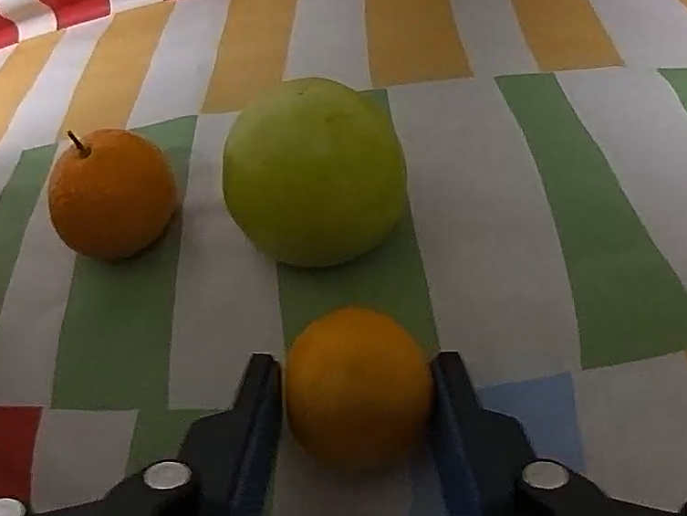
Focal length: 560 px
Prompt: What is the distance between the camera and the green apple at x=312, y=155? No need to be exact.
Response: Along the camera's viewing axis, the green apple at x=312, y=155 is 5 in out.

Prompt: open gripper how much for the green apple at x=312, y=155? No need to be exact.
Response: The green apple at x=312, y=155 is roughly 2 in across.

